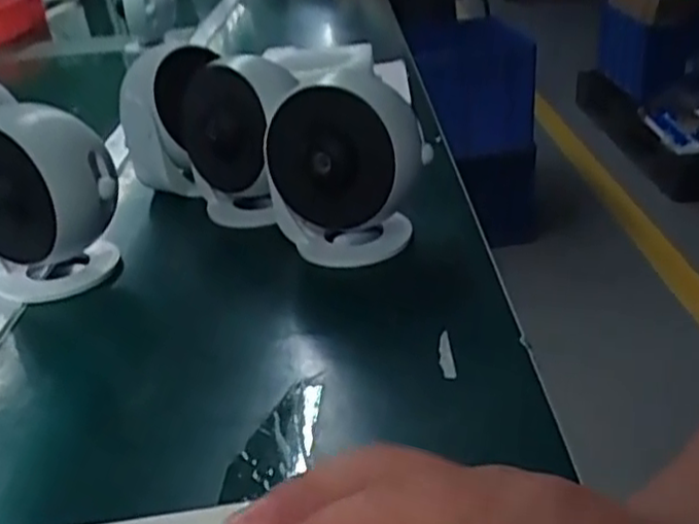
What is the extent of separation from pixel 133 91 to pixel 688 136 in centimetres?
192.1

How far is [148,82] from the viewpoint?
0.670 meters

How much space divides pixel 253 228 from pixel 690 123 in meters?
1.938

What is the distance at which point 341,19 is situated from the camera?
8.371ft

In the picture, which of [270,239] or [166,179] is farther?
[166,179]

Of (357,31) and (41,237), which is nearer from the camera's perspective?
(41,237)

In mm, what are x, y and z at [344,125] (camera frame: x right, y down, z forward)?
(-3, -98, 533)

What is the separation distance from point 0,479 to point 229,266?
255 millimetres

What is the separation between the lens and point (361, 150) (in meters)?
0.529

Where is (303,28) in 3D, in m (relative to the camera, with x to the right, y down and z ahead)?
(-0.148, -0.754, 2.401)

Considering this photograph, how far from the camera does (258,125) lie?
0.591 m

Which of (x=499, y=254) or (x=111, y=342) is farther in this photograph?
(x=499, y=254)

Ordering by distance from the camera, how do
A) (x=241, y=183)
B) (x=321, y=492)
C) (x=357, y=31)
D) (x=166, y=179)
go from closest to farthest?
(x=321, y=492) < (x=241, y=183) < (x=166, y=179) < (x=357, y=31)

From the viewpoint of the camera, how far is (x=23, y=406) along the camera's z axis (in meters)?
0.460

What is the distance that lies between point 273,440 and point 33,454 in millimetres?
137

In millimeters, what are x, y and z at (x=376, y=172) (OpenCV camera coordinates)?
(19, -65, 532)

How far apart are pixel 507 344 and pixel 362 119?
0.201 meters

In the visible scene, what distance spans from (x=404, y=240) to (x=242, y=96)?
17.5 centimetres

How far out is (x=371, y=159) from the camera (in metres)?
0.528

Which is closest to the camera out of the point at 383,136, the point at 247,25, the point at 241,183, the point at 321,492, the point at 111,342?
the point at 321,492

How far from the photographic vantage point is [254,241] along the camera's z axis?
2.040ft

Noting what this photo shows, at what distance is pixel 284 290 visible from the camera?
56.4cm

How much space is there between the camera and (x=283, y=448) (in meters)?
0.393
